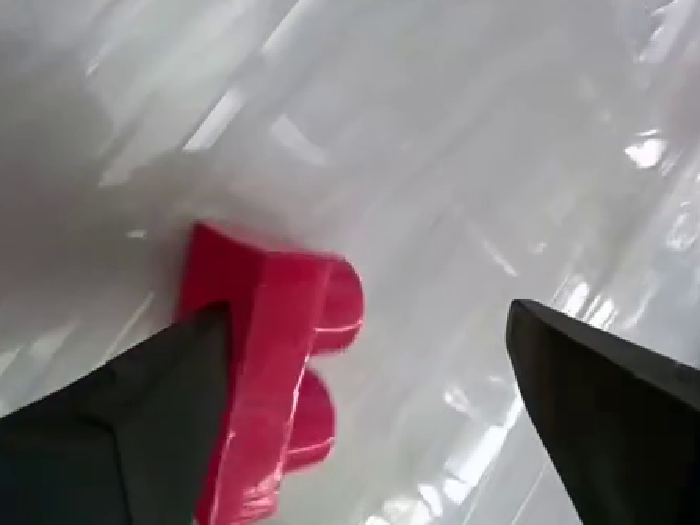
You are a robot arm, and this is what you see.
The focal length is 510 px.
Input: what move, relative to the hand itself, reaches the red block at (270, 351)
A: 2.0 centimetres to the left, then 0.4 centimetres down, then 0.2 centimetres back
B: 2.0 centimetres to the right, then 0.4 centimetres down, then 0.2 centimetres back
Output: A
